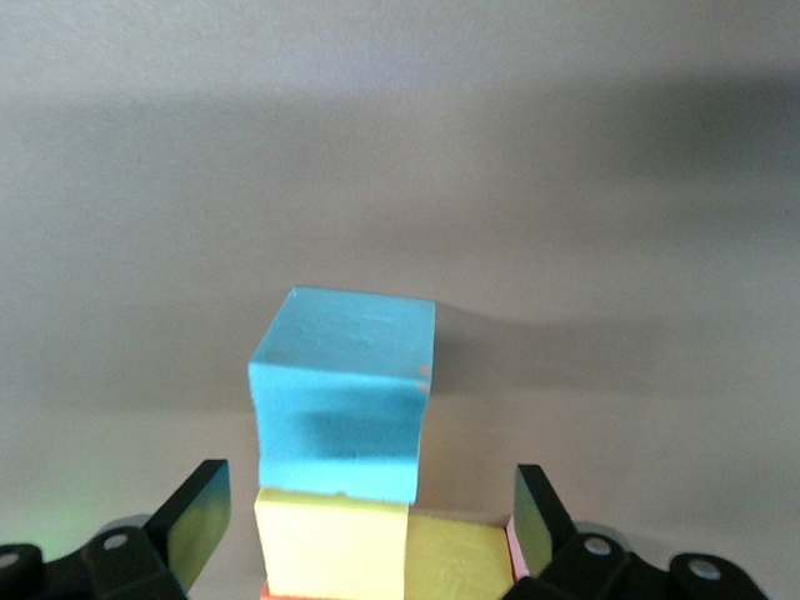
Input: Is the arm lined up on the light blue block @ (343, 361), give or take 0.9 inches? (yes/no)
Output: no
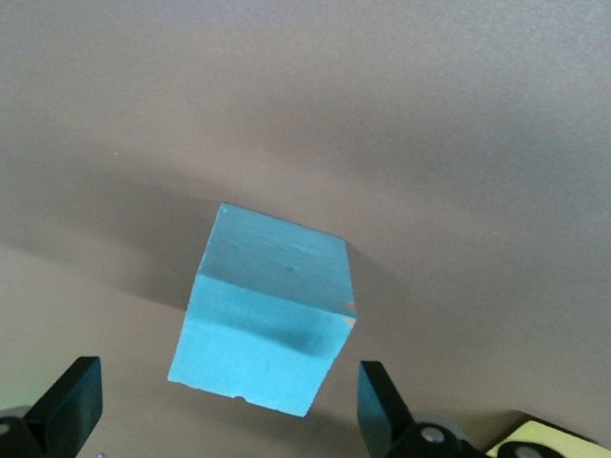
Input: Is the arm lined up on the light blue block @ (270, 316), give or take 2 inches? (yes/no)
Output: yes
